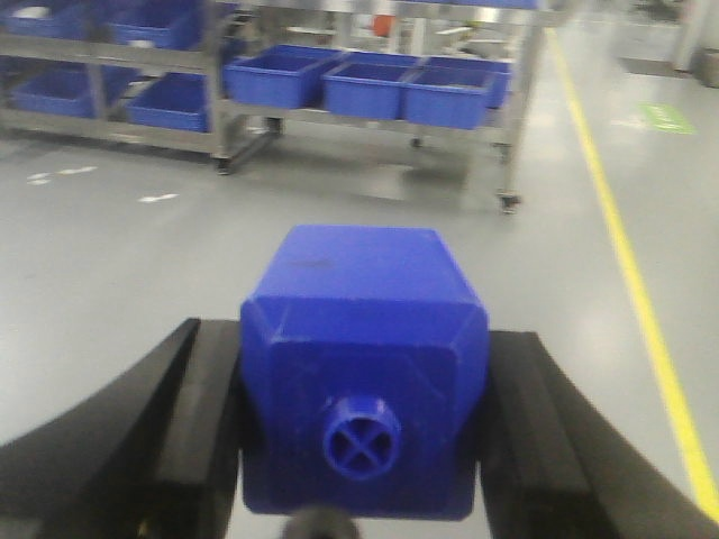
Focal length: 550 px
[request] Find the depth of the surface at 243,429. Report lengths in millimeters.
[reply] Roughly 97 millimeters
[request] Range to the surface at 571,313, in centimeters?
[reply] Roughly 184.9 centimeters
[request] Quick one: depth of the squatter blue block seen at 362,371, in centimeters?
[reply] Roughly 8.9 centimeters
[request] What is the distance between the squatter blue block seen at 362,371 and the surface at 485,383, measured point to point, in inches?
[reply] Roughly 0.9 inches
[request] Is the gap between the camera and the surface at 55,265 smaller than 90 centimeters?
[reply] No
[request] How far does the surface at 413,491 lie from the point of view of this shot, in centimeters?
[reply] Roughly 9.7 centimeters
